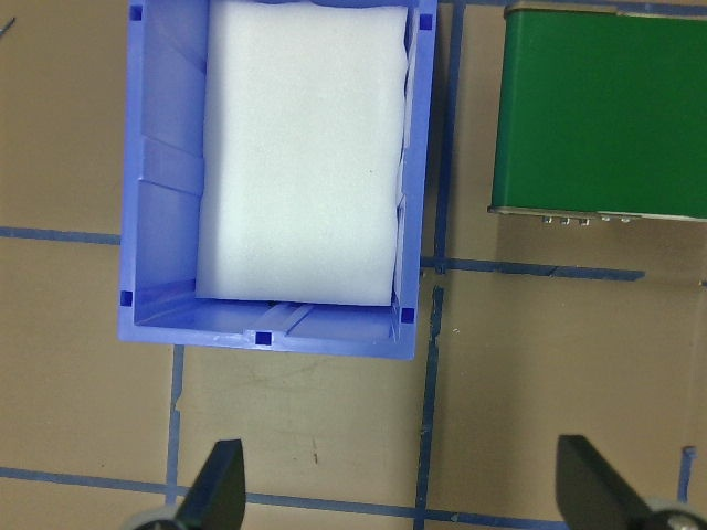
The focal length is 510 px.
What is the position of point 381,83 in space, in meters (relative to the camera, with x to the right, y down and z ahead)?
(0.020, -0.154, 0.432)

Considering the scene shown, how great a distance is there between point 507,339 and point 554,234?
0.105m

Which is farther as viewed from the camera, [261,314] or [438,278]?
[438,278]

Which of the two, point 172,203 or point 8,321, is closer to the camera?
point 172,203

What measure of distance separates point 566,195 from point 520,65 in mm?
106

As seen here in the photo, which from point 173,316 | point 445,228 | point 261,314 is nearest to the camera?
point 173,316

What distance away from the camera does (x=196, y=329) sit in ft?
1.142

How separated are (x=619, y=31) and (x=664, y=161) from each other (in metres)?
0.104

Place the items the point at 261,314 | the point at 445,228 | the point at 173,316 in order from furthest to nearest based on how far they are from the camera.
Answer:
the point at 445,228 → the point at 261,314 → the point at 173,316

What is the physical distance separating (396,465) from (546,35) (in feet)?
1.283

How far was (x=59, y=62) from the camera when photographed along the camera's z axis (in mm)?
484

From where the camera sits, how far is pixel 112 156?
1.592 ft

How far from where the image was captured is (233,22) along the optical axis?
43.7 centimetres

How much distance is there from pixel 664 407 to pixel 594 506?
0.422 m

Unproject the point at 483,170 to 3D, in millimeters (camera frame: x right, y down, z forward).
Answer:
(114, -86, 464)

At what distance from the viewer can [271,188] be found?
1.450ft

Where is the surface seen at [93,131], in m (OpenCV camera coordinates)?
(-0.251, -0.127, 0.485)

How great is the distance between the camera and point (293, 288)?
444 millimetres

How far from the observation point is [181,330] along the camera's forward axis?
0.347m

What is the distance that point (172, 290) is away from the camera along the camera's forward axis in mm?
404

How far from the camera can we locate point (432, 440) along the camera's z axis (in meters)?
0.480

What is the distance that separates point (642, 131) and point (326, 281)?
275mm

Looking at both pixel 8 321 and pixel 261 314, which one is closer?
pixel 261 314
